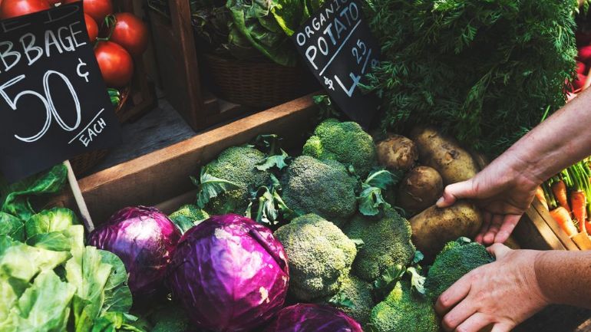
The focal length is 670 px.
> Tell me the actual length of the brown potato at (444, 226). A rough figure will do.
116 mm
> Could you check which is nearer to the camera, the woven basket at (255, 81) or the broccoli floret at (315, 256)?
the broccoli floret
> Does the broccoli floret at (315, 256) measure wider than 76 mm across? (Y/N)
Y
